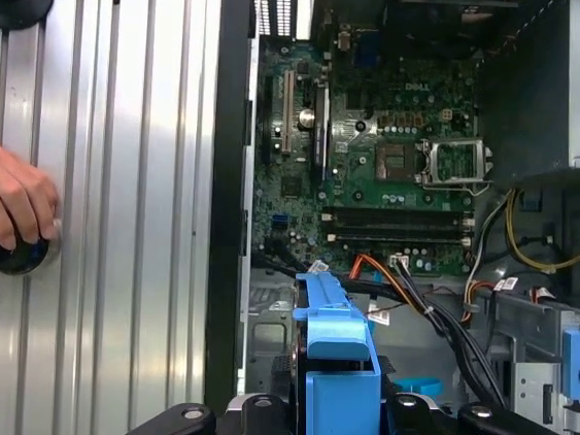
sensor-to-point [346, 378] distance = 11.1 cm.
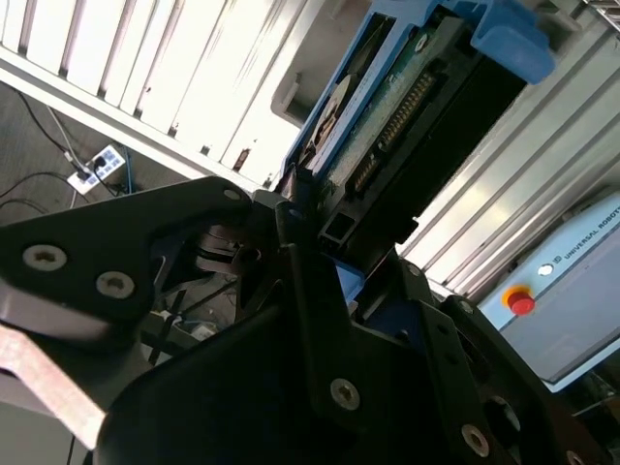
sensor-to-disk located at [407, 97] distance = 10.1 cm.
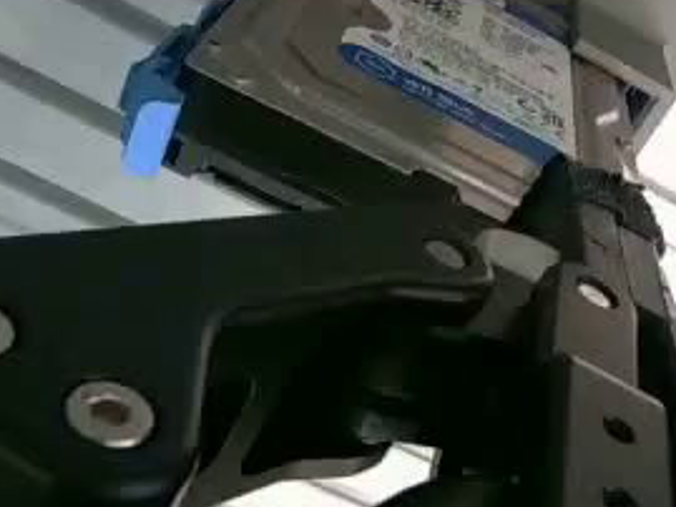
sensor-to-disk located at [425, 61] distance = 23.2 cm.
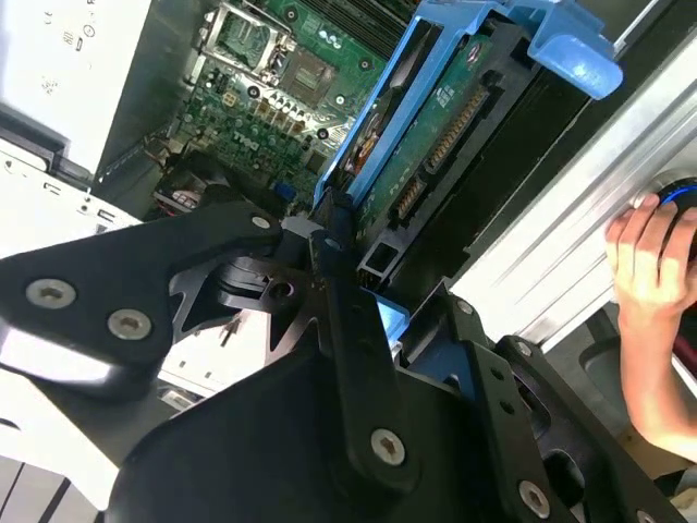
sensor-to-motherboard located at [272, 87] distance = 39.6 cm.
